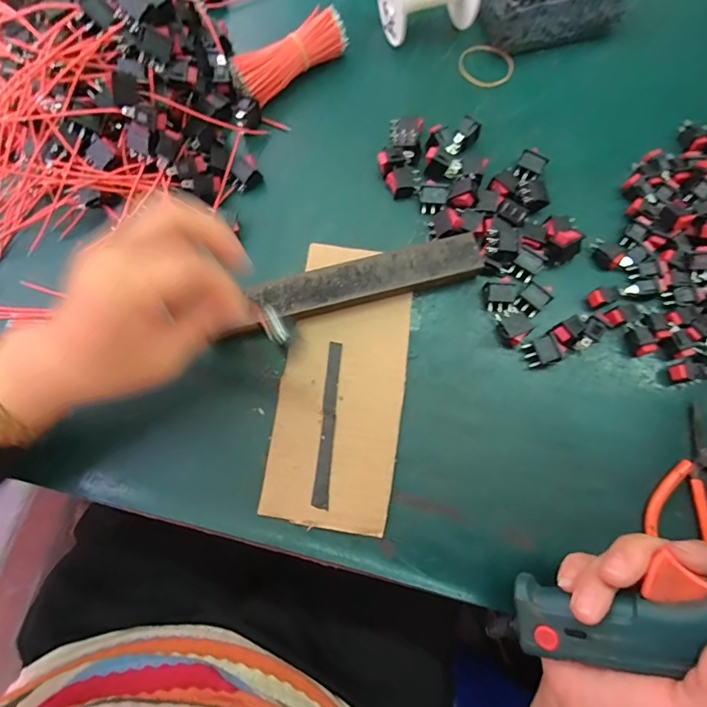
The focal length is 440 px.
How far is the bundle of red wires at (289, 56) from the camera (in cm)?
36.4
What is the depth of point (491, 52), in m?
0.377
